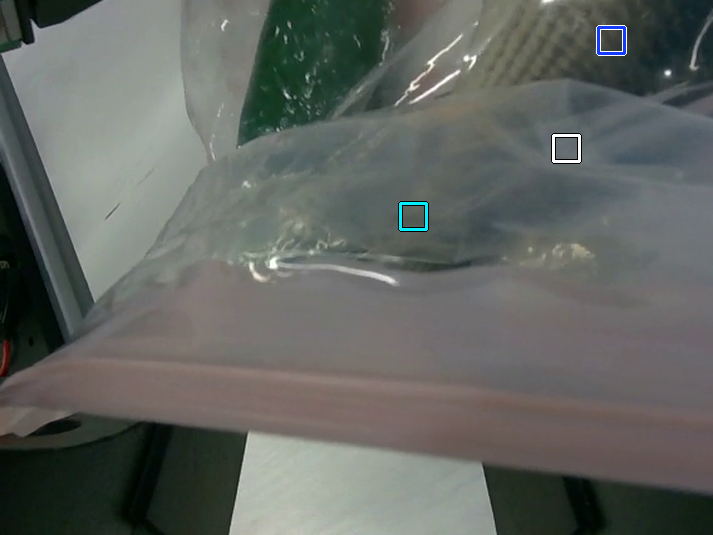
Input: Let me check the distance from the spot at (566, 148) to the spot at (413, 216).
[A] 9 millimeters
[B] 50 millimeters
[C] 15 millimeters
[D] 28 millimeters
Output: [B]
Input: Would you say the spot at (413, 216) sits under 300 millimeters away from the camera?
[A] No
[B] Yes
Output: [B]
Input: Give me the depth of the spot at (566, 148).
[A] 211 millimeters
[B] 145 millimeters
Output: [B]
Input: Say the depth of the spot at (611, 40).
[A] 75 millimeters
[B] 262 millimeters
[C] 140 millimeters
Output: [C]
